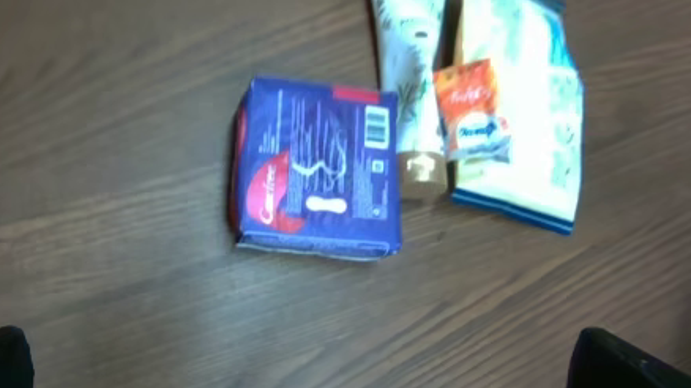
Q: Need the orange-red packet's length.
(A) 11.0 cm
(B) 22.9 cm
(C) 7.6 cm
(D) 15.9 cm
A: (C) 7.6 cm
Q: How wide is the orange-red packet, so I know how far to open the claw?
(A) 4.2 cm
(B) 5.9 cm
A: (A) 4.2 cm
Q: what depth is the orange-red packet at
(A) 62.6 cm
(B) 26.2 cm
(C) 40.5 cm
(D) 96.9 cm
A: (C) 40.5 cm
